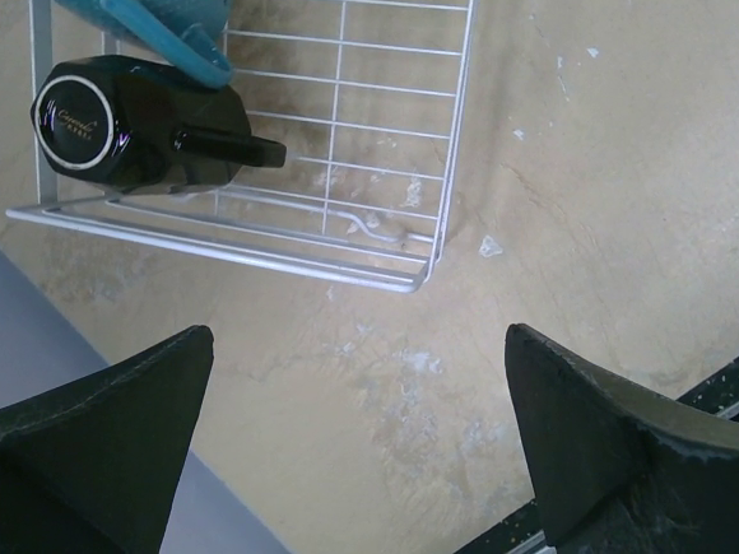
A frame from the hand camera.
Q: From which side should air be blown at the black mug to move it toward the photo's middle, left or right?
(A) left
(B) right
A: (A)
Q: When the gripper slides sideways to push the black mug, which side of the gripper leads, right or left, from the camera's view?
(A) right
(B) left
A: (B)
